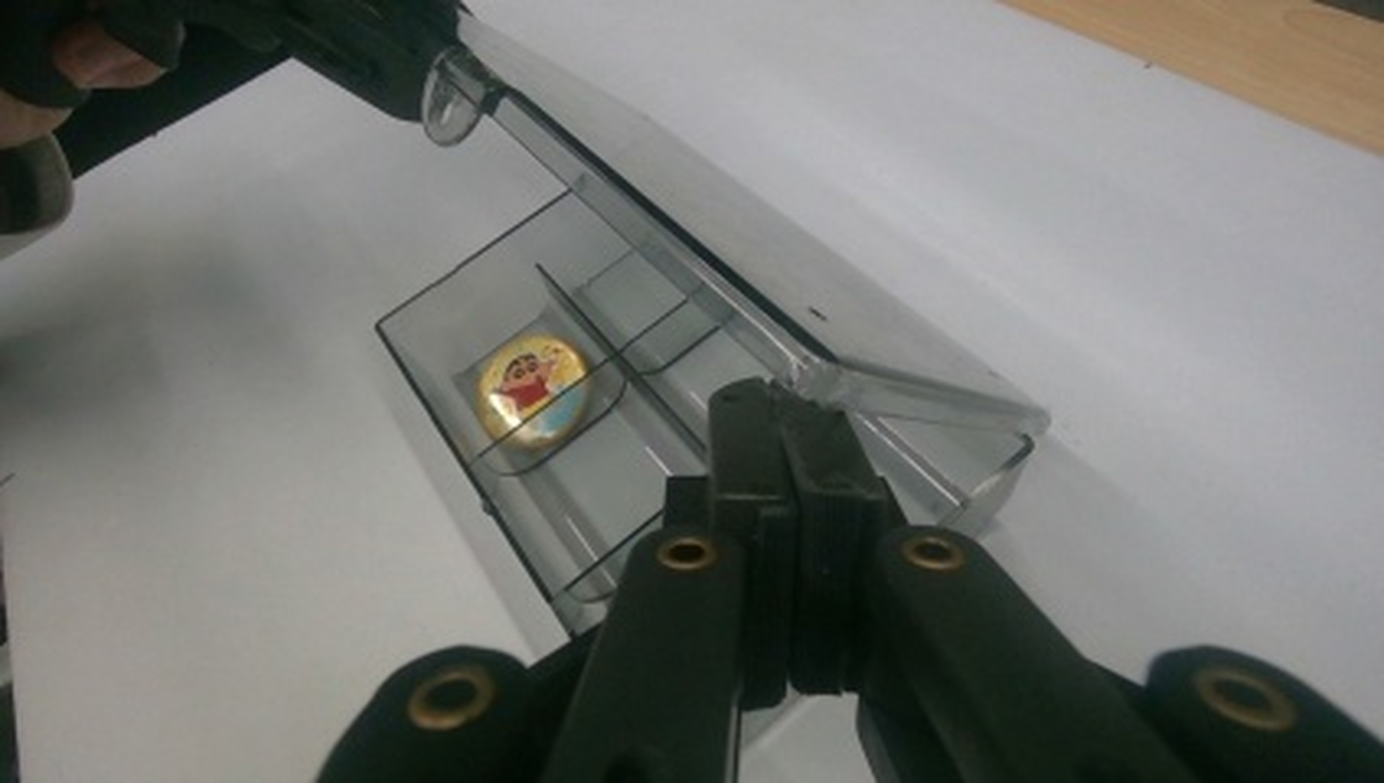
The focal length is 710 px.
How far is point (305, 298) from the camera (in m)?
0.336
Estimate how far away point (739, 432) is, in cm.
9.5
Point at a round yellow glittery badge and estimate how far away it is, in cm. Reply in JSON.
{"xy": [530, 396], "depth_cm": 26.3}
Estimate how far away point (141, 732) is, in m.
0.238
